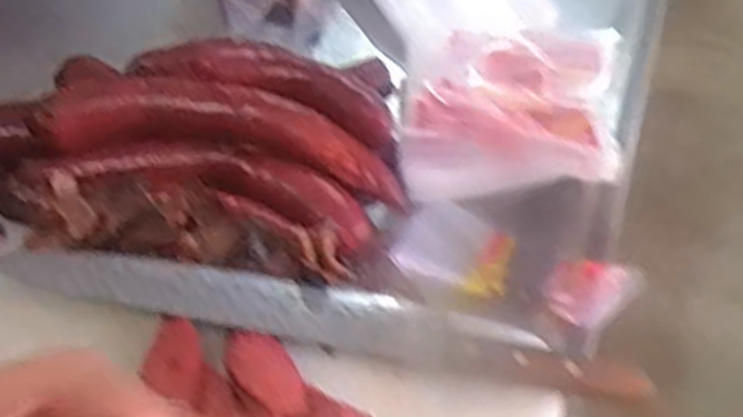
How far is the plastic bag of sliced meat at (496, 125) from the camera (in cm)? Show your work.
Endpoints: (399, 159), (618, 159)
Real span ≈ 16.7 cm
Span in pixels = 618 − 399 = 219 px
Focal length ≈ 950 px
Distance from the camera = focal length × real span ÷ span in pixels = 950 × 16.7 ÷ 219 = 72.4 cm
